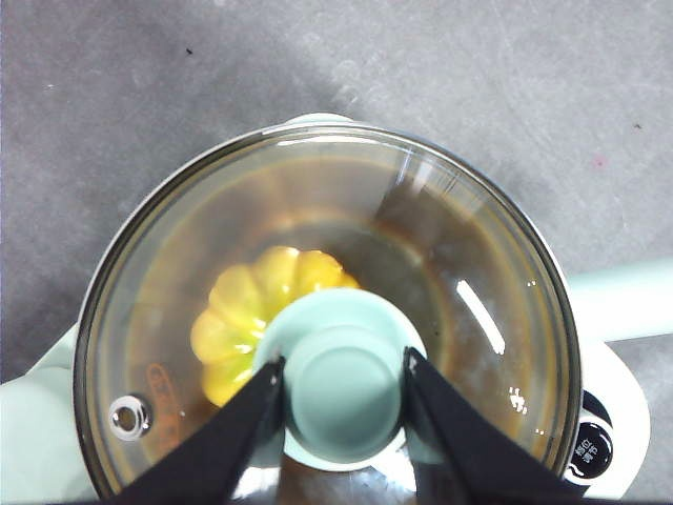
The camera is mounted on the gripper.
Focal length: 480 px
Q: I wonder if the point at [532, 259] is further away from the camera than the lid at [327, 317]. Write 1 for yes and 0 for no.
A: 1
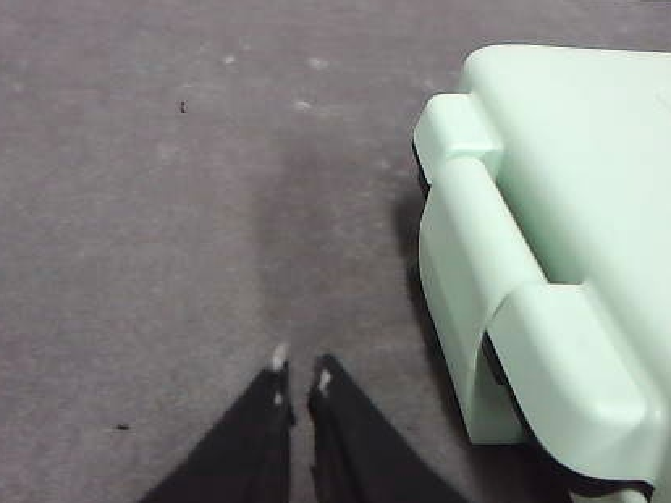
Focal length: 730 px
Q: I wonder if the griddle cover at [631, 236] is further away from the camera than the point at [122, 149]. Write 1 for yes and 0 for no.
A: 0
